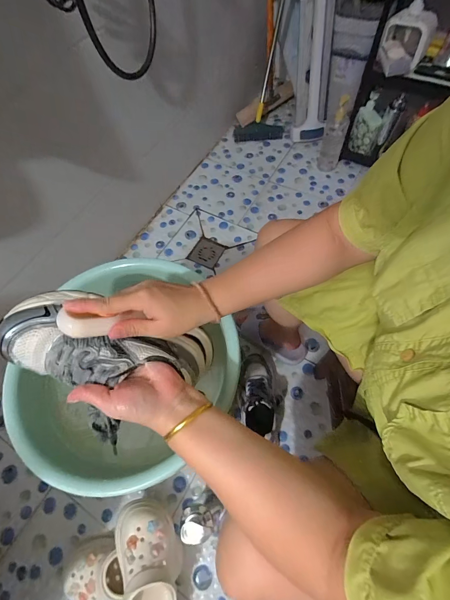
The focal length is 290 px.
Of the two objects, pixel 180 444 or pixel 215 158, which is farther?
pixel 215 158

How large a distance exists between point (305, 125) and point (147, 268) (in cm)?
101.7

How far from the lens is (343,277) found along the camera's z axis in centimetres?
39.8

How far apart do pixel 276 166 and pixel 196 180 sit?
0.324 metres

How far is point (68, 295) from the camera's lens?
354 mm

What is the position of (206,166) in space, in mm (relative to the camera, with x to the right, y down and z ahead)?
(-73, -533, 1157)

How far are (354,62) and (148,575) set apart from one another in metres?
1.543

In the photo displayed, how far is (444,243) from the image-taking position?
0.755 ft

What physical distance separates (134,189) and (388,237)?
873 millimetres

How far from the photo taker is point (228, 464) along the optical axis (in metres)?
0.263

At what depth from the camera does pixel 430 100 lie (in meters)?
0.905

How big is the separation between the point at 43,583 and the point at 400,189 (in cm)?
97.6

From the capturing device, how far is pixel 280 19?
3.646 ft

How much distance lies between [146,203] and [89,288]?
25.02 inches

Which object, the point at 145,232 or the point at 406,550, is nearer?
the point at 406,550

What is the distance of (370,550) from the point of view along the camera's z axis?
0.200 metres

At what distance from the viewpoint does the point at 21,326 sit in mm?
317

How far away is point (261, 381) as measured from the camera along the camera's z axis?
2.385ft

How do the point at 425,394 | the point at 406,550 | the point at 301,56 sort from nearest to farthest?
the point at 406,550, the point at 425,394, the point at 301,56

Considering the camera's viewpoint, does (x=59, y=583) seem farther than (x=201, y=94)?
No

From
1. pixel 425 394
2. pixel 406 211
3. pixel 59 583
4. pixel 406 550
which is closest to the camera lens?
pixel 406 550

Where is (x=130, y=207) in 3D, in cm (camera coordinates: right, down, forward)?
(-31.7, -30.9, 97.0)

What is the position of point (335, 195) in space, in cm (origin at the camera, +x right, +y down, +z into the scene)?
(40.6, -38.4, 106.6)
